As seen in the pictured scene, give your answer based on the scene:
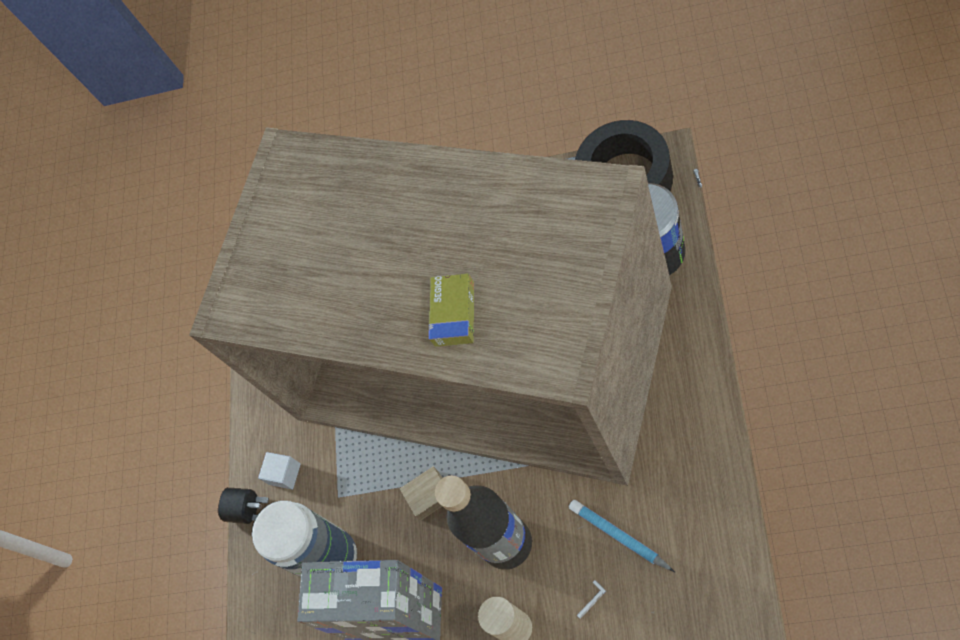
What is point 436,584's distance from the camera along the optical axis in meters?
1.231

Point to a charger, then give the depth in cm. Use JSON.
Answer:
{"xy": [239, 505], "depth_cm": 131.3}

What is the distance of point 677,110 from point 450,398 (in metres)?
1.206

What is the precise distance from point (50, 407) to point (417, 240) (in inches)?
62.69

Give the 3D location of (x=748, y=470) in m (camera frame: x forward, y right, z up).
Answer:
(1.216, 0.292, -0.164)

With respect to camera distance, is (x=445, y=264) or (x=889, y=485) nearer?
(x=445, y=264)

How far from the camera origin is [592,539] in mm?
1229

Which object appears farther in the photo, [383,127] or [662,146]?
[383,127]

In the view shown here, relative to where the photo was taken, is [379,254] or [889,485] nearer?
[379,254]

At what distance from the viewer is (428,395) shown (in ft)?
4.366

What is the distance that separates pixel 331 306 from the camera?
110.0 centimetres

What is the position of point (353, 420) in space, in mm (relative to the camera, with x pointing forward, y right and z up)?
(1343, -152, -121)

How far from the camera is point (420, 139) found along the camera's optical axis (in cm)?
244.6

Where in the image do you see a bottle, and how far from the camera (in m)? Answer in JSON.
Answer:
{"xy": [484, 523], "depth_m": 1.100}

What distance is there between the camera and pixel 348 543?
1.265 m

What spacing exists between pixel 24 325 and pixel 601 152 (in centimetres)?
164.8

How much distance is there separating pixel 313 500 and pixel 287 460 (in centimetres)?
5.7

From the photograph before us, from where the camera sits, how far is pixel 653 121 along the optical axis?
2316mm

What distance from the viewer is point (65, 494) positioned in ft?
7.611
